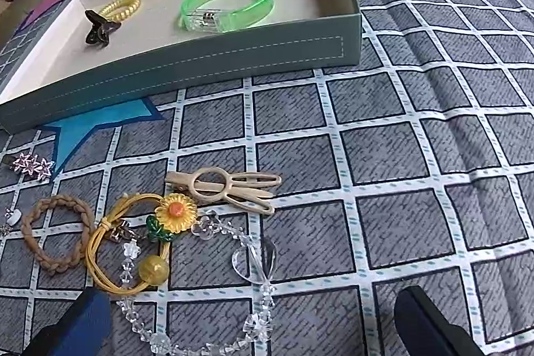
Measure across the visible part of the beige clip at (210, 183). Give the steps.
Physical size ≈ 5.3 cm
Endpoints: (166, 176), (273, 195)
Size in the image = √((273 - 166)² + (195 - 176)²) = 109 px
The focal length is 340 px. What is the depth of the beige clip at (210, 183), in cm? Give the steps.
Depth = focal length · physical size / size in the image = 340 · 5.3 / 109 = 16.5 cm
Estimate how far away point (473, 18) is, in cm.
19.3
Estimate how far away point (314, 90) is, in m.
0.184
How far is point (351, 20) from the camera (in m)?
0.159
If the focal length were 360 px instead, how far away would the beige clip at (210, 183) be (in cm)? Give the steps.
Depth = focal length · physical size / size in the image = 360 · 5.3 / 109 = 17.5 cm
